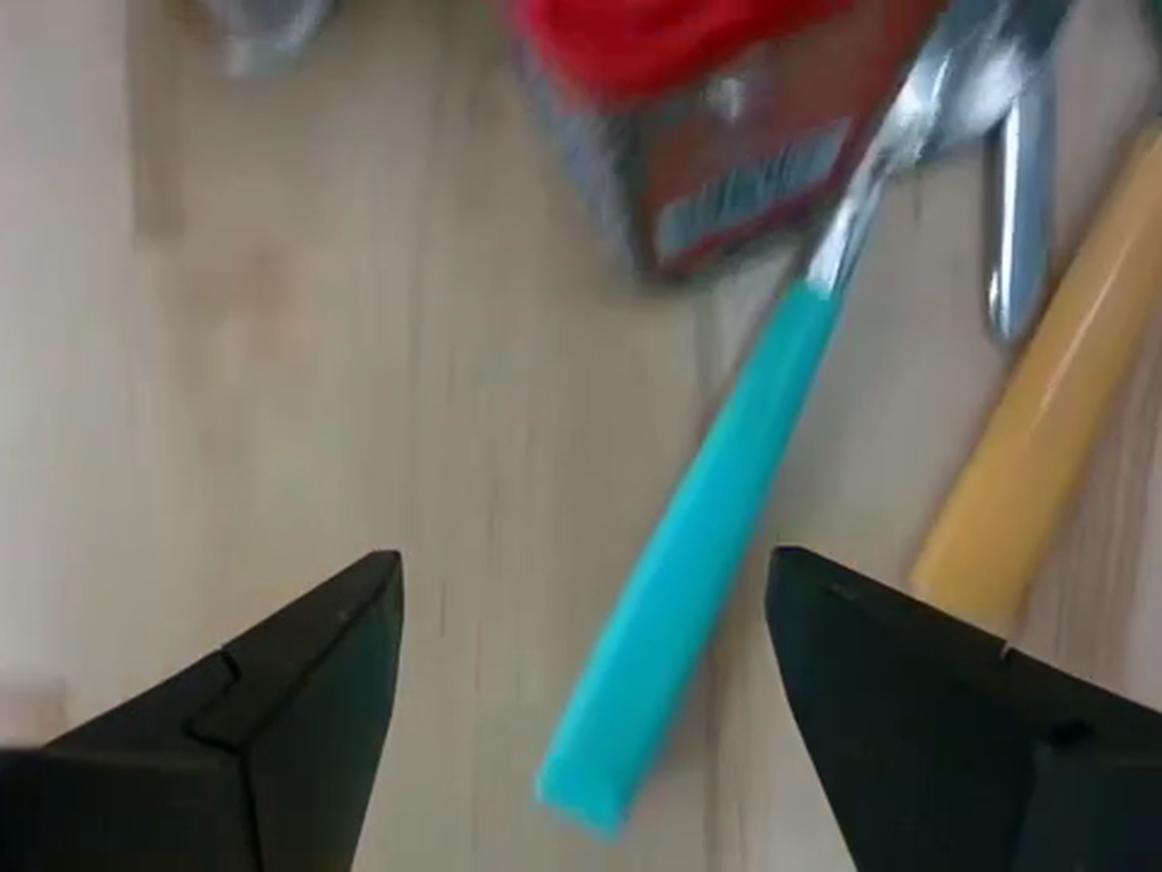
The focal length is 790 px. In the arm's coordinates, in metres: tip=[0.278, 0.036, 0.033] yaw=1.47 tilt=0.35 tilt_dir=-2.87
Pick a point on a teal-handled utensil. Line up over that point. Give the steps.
Teal-handled utensil: pixel (691, 563)
Spot straight below the gripper: (597, 532)
Gap right in the image ~ 0.019 m
Gap up in the image ~ -0.004 m
Image right, in the arm's axes = (cos(yaw), sin(yaw)) = (cos(1.47), sin(1.47)) = (0.101, 0.995)
Image up, in the arm's axes = (-sin(yaw), cos(yaw)) = (-0.995, 0.101)
Move = gap right * image right + gap up * image up = 0.019 * (0.101, 0.995) + (-0.004) * (-0.995, 0.101) = (0.006, 0.019) m
New position = tip + move = (0.278, 0.036) + (0.006, 0.019) = (0.284, 0.055) m
Length of the move = sqrt(0.006**2 + 0.019**2) = 0.01992 m
Lined up already (within 0.02 m)? 0.01992 < 0.02, so yes
